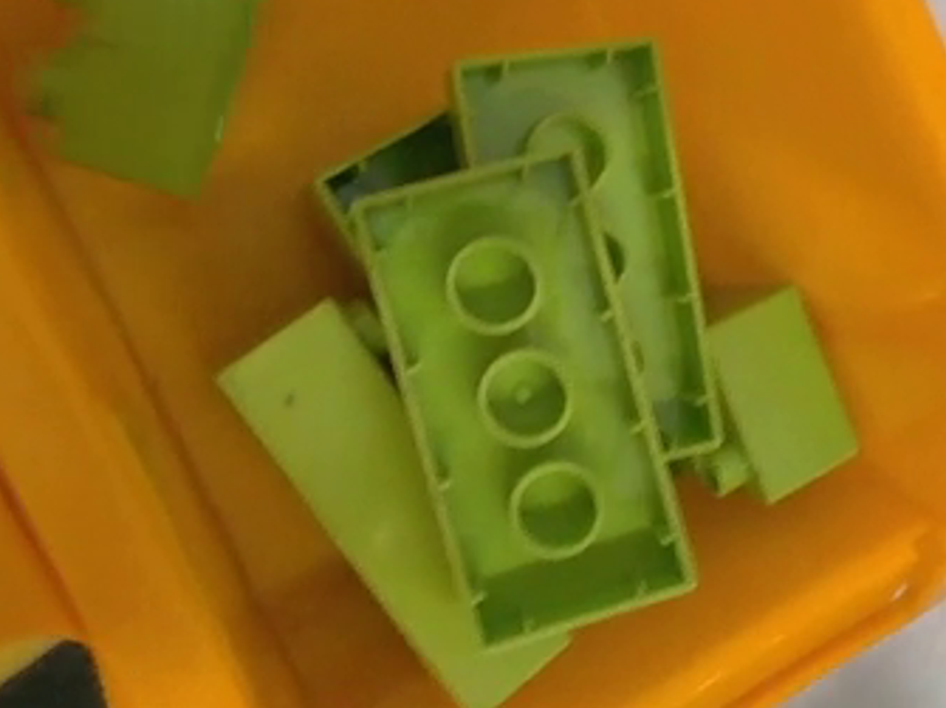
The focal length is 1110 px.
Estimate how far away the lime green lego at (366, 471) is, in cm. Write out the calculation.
Real span ≈ 6.2 cm
Edge pixels: (274, 338), (516, 686)
Span in pixels = √((516 − 274)² + (686 − 338)²) = 424 px
Depth = focal length × real span / span in pixels = 1110 × 6.2 / 424 = 16.2 cm
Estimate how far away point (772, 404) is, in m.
0.182
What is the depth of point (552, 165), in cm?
15.6
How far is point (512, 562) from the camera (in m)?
0.153
